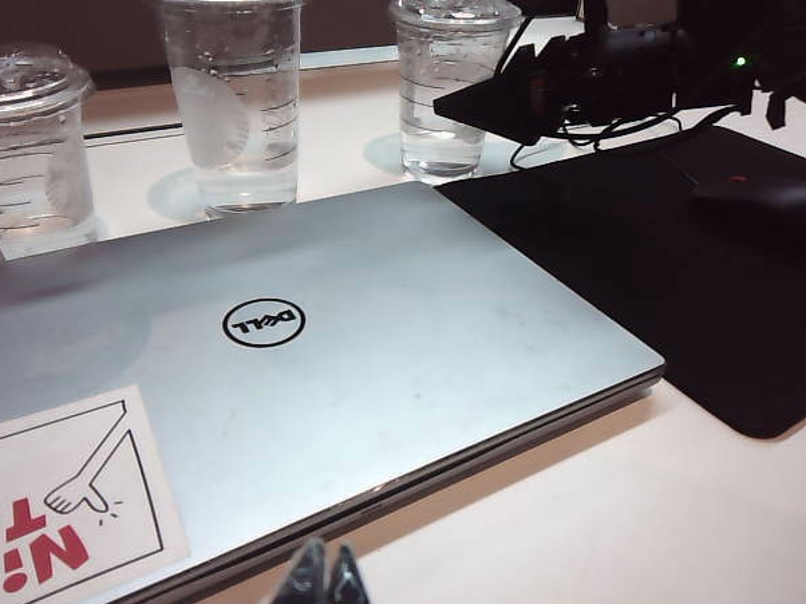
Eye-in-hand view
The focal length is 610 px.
For the gripper to line up with the cup @ (233, 50), what vertical move in the gripper's own frame is needed?
Answer: It's 48 millimetres up.
Tell me how much farther the gripper must advance to line up with the cup @ (233, 50).
Answer: Estimated 303 millimetres.
Sideways move to line up with the cup @ (233, 50), please.
Answer: For the cup @ (233, 50): 79 millimetres left.
